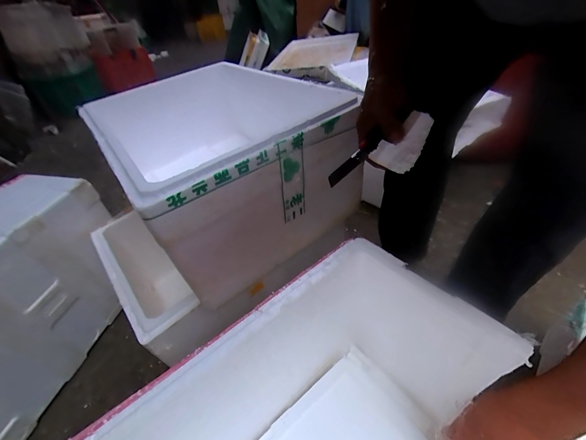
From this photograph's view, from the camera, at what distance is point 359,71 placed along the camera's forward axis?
1.12m

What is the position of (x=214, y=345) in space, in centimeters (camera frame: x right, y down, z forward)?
(-9.4, 15.1, 32.6)

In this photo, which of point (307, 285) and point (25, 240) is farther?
point (25, 240)

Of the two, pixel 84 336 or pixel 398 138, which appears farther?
pixel 84 336

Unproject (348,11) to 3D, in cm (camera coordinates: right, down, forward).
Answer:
(35.2, -132.8, 172.3)

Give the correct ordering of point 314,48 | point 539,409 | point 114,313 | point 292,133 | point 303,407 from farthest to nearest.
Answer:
point 314,48, point 114,313, point 303,407, point 292,133, point 539,409

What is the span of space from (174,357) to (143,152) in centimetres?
53.8

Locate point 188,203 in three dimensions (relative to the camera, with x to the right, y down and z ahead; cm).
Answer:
(-14.3, -2.2, 37.0)

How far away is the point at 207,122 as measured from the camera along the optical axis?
37.81 inches

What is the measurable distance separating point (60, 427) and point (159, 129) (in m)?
0.84

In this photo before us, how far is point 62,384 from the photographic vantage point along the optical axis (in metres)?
0.74

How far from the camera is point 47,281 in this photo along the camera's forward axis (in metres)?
0.68

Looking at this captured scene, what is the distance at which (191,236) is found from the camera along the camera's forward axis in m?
0.40

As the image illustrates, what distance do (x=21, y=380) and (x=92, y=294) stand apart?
0.23 m

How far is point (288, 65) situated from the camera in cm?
157.3

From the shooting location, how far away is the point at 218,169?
0.38 m

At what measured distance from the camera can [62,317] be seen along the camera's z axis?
28.60 inches

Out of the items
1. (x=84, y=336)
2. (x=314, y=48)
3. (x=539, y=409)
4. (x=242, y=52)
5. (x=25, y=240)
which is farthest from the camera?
(x=242, y=52)

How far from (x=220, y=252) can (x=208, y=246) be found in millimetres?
27

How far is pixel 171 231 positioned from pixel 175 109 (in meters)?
0.64

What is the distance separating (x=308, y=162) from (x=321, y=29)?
6.745 ft

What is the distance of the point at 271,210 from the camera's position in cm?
48.0
